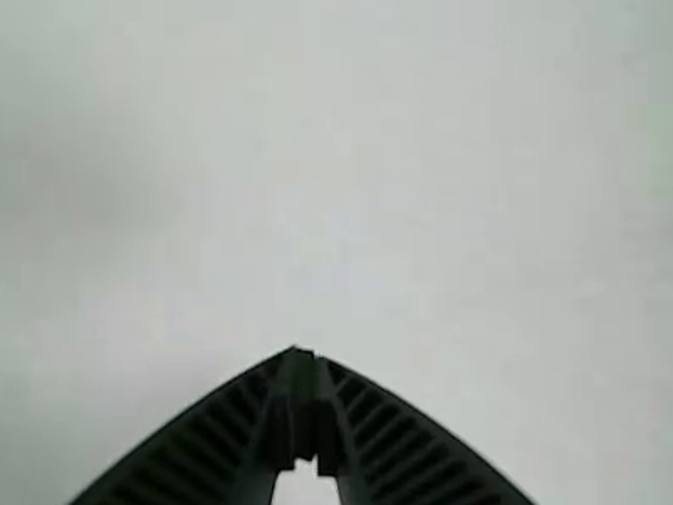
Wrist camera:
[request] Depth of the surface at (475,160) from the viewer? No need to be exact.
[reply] about 17 cm
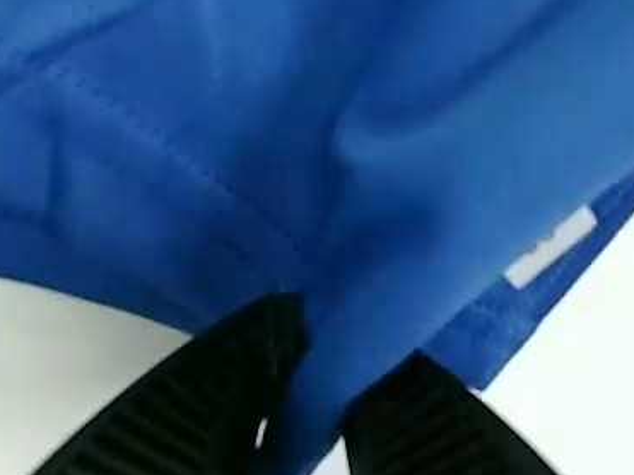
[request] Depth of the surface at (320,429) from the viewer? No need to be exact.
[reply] about 12 cm
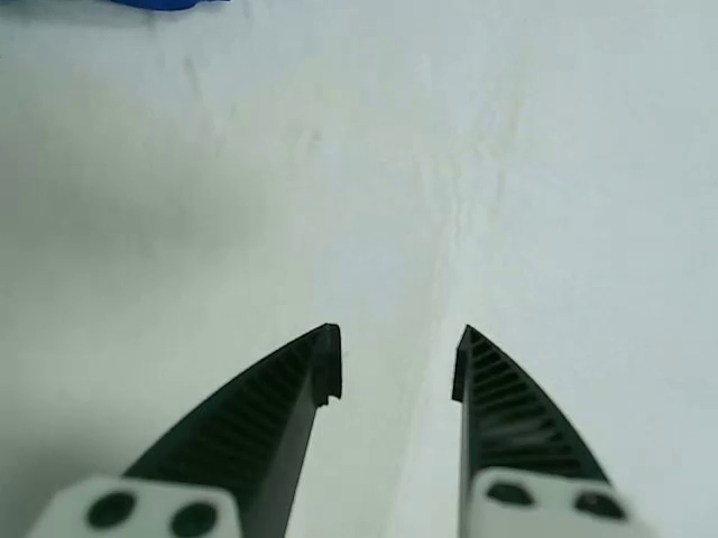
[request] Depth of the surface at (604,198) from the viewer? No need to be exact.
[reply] about 25 cm
